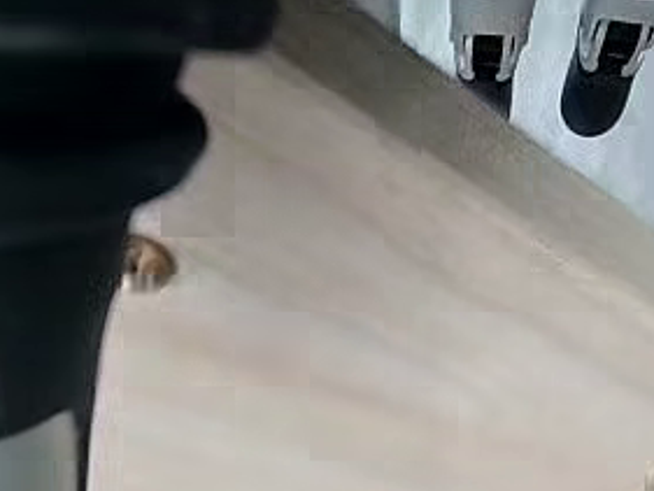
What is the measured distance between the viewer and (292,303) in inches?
4.96

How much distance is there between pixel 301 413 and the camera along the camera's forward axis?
149 millimetres

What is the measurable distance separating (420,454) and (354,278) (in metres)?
0.06

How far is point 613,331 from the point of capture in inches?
5.39

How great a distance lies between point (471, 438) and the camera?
15.7 centimetres

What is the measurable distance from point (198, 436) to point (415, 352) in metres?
0.05

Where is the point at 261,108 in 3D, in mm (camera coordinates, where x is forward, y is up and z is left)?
(93, 17, 8)

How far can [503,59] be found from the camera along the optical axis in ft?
0.53

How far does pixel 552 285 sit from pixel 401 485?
0.07 metres

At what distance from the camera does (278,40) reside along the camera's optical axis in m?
0.09

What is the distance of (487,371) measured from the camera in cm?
14.3

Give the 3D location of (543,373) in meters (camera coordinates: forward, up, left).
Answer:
(0.144, -0.026, -0.044)

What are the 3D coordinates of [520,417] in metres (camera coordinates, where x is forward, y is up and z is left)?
(0.154, -0.037, -0.042)

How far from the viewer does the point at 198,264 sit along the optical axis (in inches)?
4.53

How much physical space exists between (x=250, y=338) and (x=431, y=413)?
45 millimetres

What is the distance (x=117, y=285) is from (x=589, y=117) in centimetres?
14.3

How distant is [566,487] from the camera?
17.4 centimetres

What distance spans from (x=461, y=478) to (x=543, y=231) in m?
0.07
